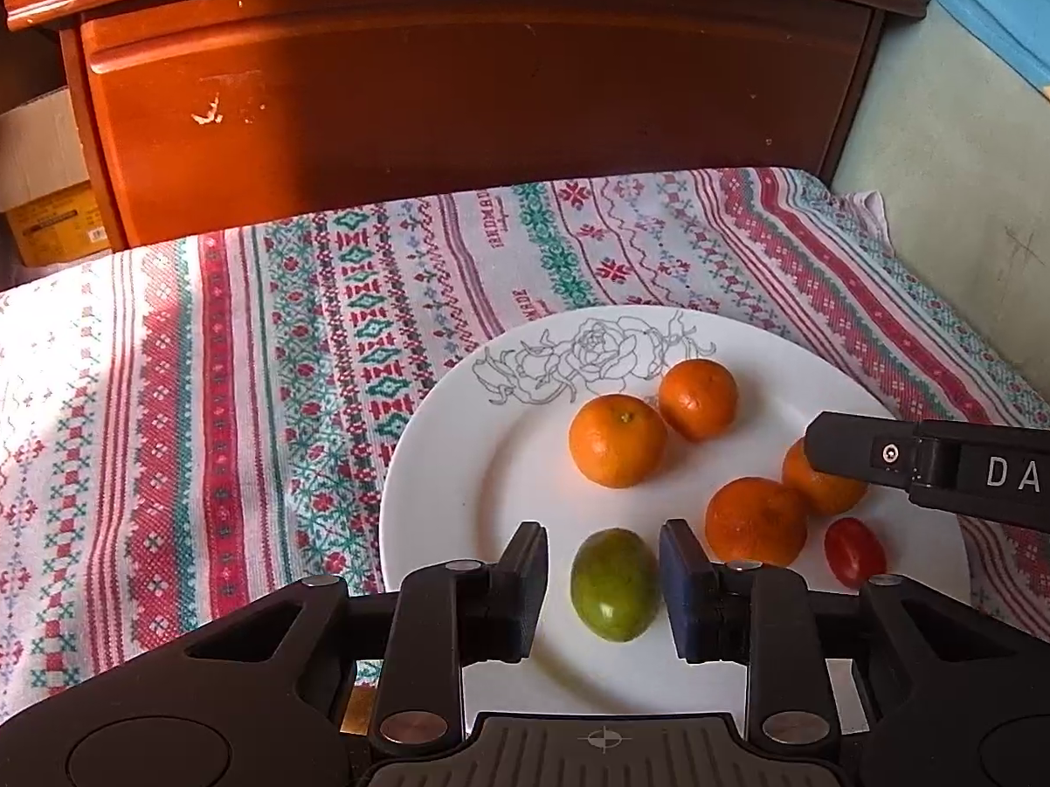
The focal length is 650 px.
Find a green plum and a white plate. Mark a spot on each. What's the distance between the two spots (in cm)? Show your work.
Green plum: pixel (612, 568), depth ≈ 16.5 cm
White plate: pixel (481, 461), depth ≈ 21.9 cm
Gap across the image ≈ 4.9 cm
Depth gap = 21.9 − 16.5 = 5.4 cm
Distance = √(gap across the image² + depth gap²) = √(4.9² + 5.4²) = 7.3 cm
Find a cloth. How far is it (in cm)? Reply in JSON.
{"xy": [147, 438], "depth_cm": 20.7}
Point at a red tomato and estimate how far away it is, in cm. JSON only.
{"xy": [855, 555], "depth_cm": 20.2}
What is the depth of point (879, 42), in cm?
36.9
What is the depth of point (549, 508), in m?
0.215
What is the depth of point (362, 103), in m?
0.278
